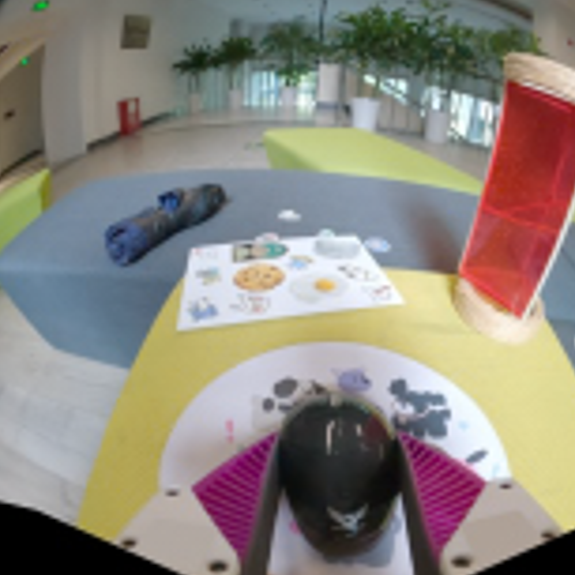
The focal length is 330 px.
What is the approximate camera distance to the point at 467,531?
0.061m

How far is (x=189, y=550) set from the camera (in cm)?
6.3

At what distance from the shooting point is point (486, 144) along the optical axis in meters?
3.990

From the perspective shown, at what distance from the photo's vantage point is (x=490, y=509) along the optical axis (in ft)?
0.223

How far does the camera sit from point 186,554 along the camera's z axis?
62 millimetres
